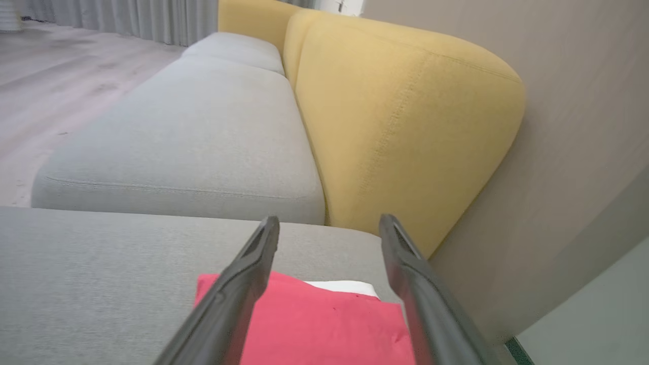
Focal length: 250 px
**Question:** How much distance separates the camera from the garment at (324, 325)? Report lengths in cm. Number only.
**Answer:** 22.2

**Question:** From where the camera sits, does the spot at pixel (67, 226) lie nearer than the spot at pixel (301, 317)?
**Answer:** No.

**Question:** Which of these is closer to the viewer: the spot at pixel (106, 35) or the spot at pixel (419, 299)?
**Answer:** spot at pixel (419, 299)

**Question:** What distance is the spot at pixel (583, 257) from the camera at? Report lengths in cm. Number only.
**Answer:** 46.6

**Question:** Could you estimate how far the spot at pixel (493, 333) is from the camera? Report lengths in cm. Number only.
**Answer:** 66.6

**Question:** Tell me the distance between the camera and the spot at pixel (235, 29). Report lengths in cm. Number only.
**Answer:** 219.6

